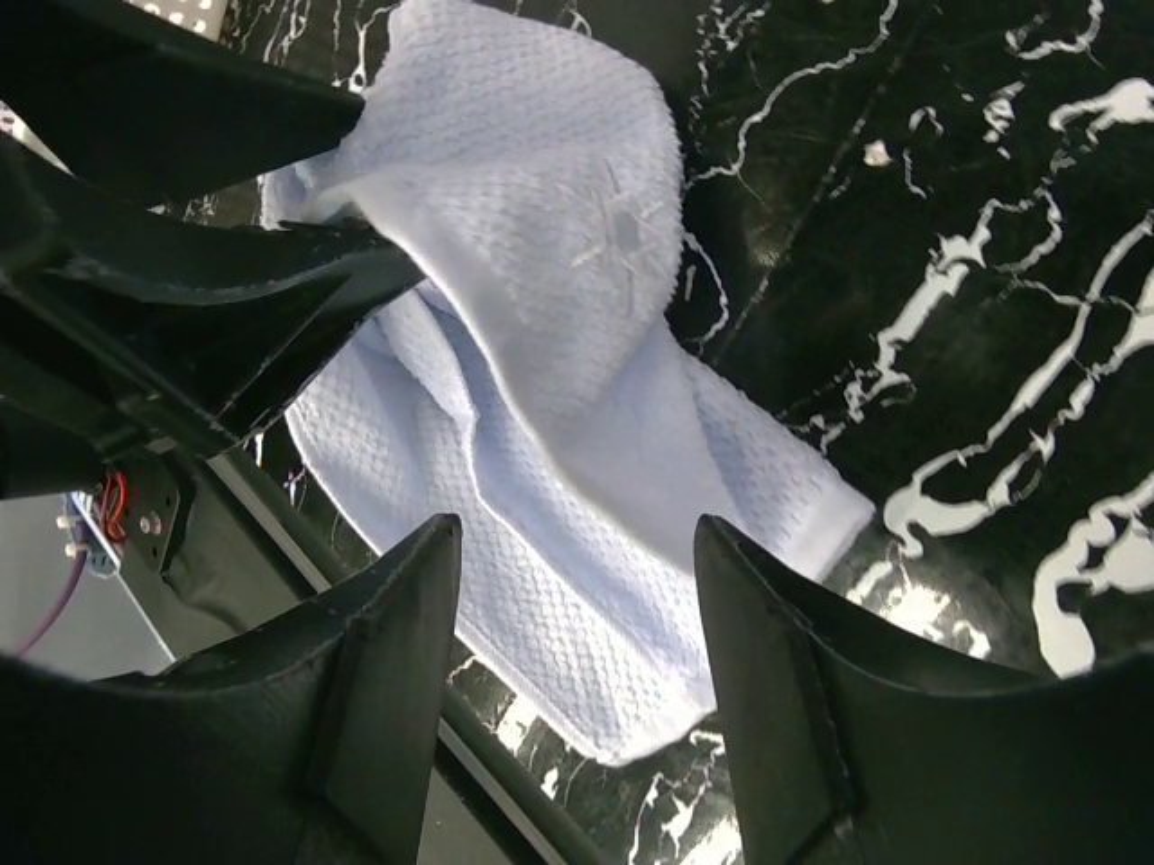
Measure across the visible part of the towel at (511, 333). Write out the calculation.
True span: about 21.9 cm
Edge pixels: (379, 73), (704, 714)
Apparent span = sqrt((704 - 379)^2 + (714 - 73)^2) = 719 px
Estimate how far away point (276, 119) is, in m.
0.191
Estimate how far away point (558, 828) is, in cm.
28.1
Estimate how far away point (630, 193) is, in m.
0.196
